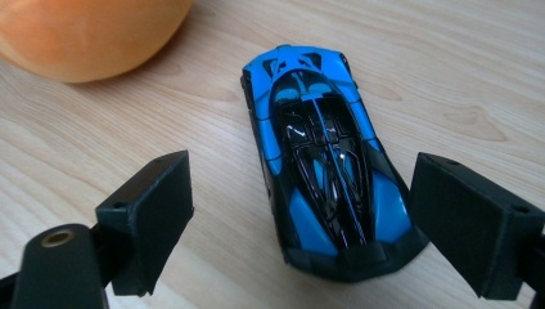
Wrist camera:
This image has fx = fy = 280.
Looking at this photo, what's the depth of the car at (x=351, y=238)? Answer: 0.123 metres
What would you say the width of the car at (x=351, y=238) is? Answer: 0.064 metres
How far is the soft orange plush toy at (x=76, y=41) from where the picture was taken? Answer: 0.145 metres
